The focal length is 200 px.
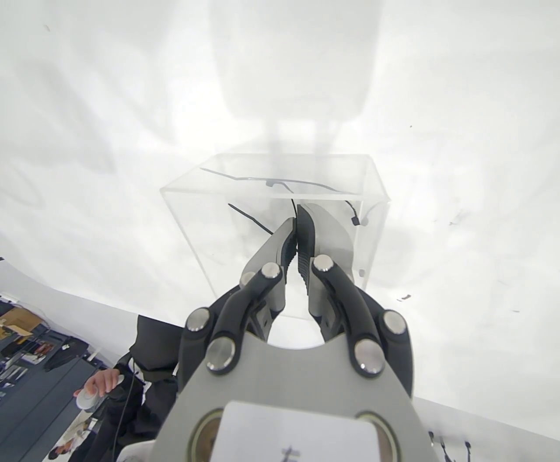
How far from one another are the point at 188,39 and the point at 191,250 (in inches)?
5.70

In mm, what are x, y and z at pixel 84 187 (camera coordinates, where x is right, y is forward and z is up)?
(-164, 151, 22)

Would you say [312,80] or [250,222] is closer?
[312,80]

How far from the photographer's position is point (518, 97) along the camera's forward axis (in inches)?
3.03

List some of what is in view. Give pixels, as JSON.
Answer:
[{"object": "curled tie", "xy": [355, 216]}, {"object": "open clear box", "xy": [210, 236]}, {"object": "short tie", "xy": [251, 218]}, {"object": "long tie", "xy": [263, 180]}]

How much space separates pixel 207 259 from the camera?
17.4 centimetres

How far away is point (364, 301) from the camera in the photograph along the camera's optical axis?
0.249 ft

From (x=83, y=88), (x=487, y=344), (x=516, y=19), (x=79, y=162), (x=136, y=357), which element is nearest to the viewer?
(x=516, y=19)

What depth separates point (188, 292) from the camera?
0.216 metres

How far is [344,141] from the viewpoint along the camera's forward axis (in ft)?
0.321

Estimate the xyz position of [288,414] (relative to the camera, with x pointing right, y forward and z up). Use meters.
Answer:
(-0.002, 0.048, -0.049)

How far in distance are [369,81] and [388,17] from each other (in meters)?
0.019

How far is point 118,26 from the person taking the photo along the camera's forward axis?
88 mm

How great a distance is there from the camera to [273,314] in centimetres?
8.5

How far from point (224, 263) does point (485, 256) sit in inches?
7.46

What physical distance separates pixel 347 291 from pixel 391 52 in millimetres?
95

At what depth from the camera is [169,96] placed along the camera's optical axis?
0.332 feet

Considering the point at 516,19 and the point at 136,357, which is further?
the point at 136,357
